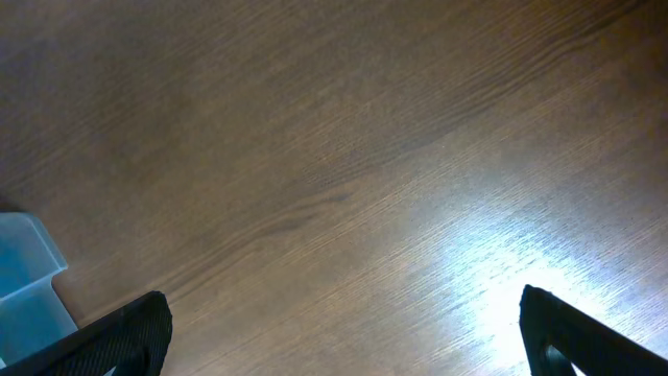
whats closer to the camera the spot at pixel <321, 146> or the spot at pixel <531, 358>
the spot at pixel <531, 358>

